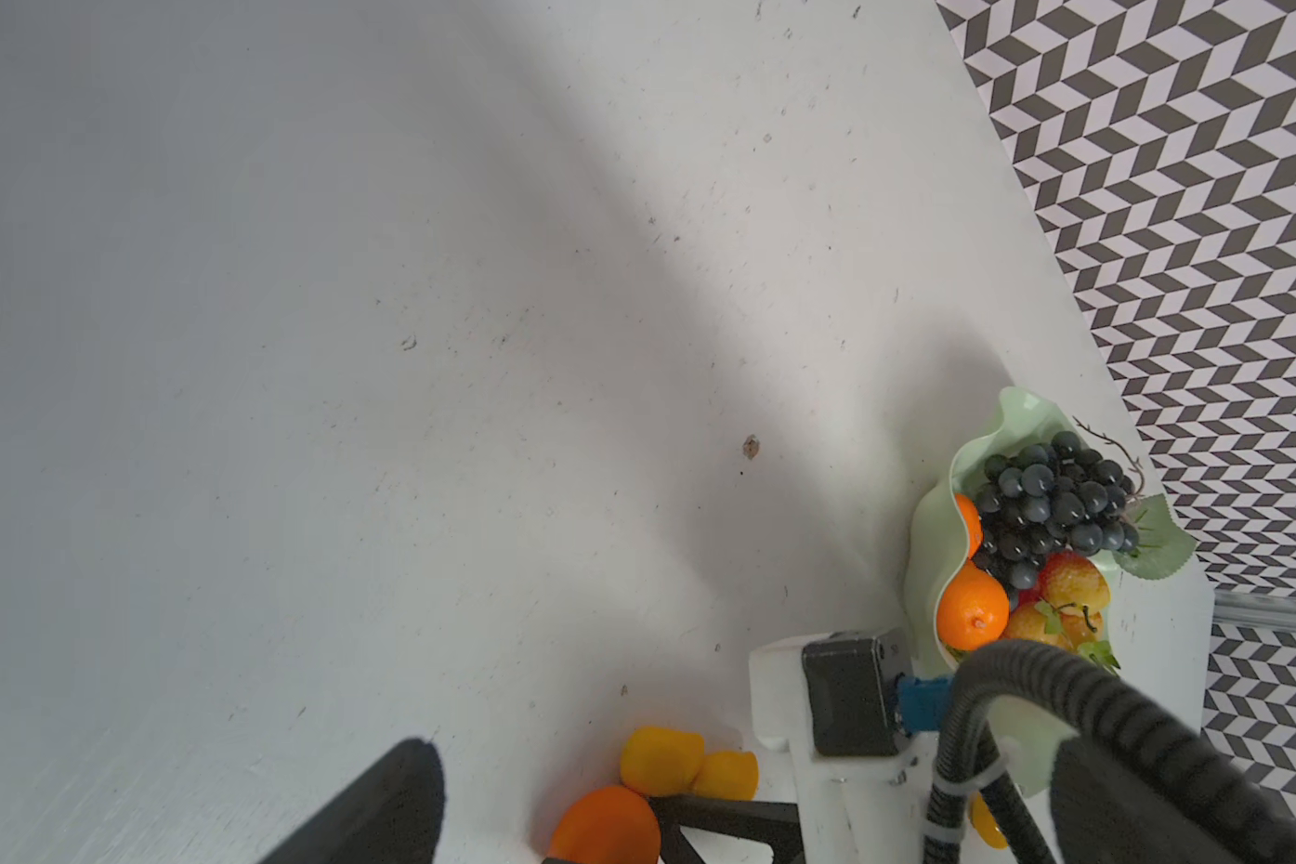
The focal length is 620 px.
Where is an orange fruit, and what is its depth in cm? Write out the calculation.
Location: (972, 605)
Opposite edges: (954, 648), (990, 577)
Apparent size = sqrt((990 - 954)^2 + (648 - 577)^2) = 80 px
True size ≈ 4.1 cm
Distance = focal length * true size / apparent size = 620 * 4.1 / 80 = 31.8 cm
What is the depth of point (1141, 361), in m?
0.634
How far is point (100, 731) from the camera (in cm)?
16.8
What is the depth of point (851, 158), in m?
0.396
